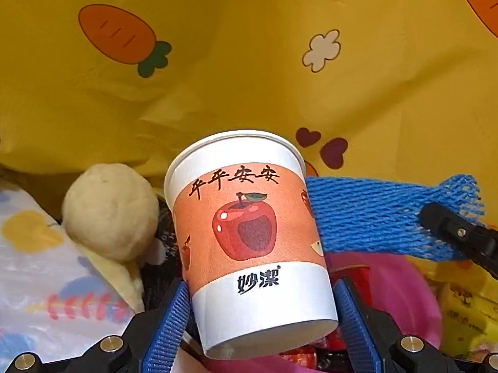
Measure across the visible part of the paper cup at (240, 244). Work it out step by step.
Actual span ≈ 5.4 cm
Edges: (181, 257), (316, 228)
Span in the image = √((316 − 181)² + (257 − 228)²) = 138 px
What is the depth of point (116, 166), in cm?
40.6
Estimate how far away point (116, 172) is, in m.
0.39
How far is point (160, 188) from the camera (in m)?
0.59
